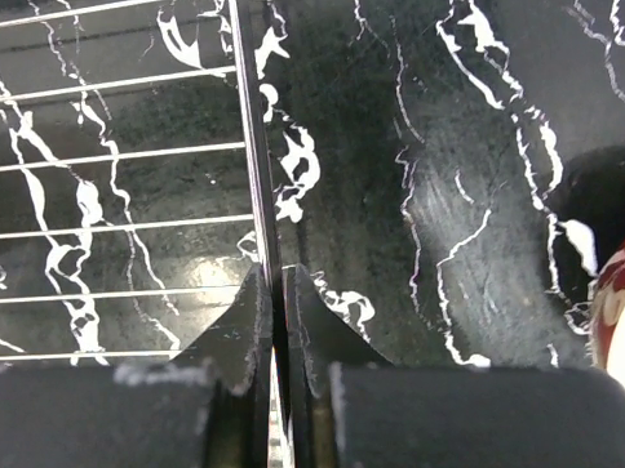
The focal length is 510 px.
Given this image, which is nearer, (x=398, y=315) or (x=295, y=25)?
(x=295, y=25)

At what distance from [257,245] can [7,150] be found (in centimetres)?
13.3

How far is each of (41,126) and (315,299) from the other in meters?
0.190

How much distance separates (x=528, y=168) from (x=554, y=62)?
0.044 m

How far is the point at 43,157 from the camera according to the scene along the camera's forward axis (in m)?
0.237

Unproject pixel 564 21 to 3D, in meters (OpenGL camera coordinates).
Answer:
(0.100, 0.085, -0.200)

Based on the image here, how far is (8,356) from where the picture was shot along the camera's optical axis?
0.266 m

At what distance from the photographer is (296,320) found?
10.0cm

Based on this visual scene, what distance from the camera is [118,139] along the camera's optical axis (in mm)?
231

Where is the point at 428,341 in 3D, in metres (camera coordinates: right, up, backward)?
(0.053, -0.050, -0.240)

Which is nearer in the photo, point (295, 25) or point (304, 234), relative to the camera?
point (295, 25)

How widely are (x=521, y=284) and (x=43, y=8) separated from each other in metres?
0.249

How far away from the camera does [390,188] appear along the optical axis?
224mm

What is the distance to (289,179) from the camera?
0.747ft

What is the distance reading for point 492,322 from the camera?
234mm

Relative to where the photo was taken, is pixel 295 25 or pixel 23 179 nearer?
pixel 295 25

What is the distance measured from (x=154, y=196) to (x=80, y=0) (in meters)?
0.094

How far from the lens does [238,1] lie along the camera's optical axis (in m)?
0.207

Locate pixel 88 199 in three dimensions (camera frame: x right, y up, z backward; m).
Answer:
(-0.109, 0.017, -0.240)

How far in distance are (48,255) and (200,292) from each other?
82mm

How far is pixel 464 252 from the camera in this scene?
0.747 ft
